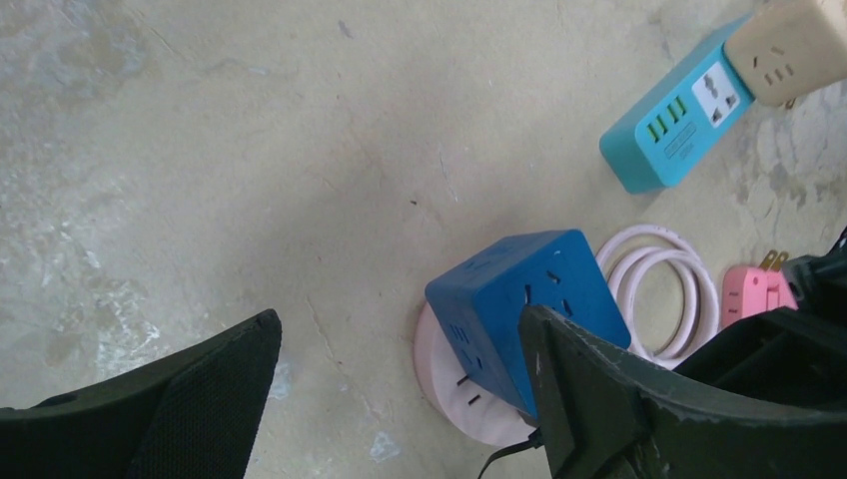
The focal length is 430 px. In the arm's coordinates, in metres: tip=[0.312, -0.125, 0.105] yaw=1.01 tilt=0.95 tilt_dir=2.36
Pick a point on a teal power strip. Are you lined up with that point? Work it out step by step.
Teal power strip: at (660, 139)
Where the gripper would land if it went straight down: (365, 298)
Gap right in the picture ≈ 0.181 m
Gap up in the picture ≈ 0.099 m
Picture right, in the arm's axes = (cos(yaw), sin(yaw)) = (cos(1.01), sin(1.01)) = (0.532, 0.847)
Picture up, in the arm's axes = (-sin(yaw), cos(yaw)) = (-0.847, 0.532)
Move = gap right × picture right + gap up × picture up = 0.181 × (0.532, 0.847) + 0.099 × (-0.847, 0.532) = (0.012, 0.206) m
New position = tip + move = (0.312, -0.125) + (0.012, 0.206) = (0.324, 0.081) m
Length of the move = √(0.012² + 0.206²) = 0.206 m
Lined up (within 0.02 m)? 0.206 ≥ 0.02, so no
